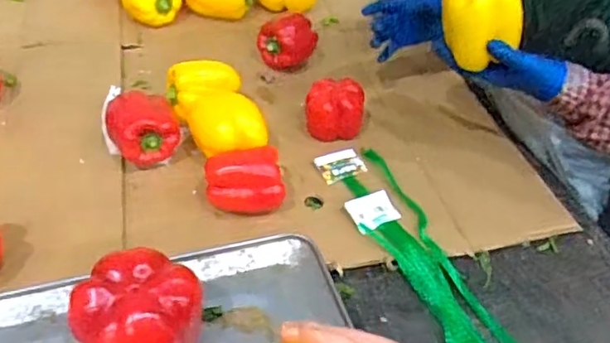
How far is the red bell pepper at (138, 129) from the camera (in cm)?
71.2
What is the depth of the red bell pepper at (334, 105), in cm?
78.6
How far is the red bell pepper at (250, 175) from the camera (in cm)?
66.8
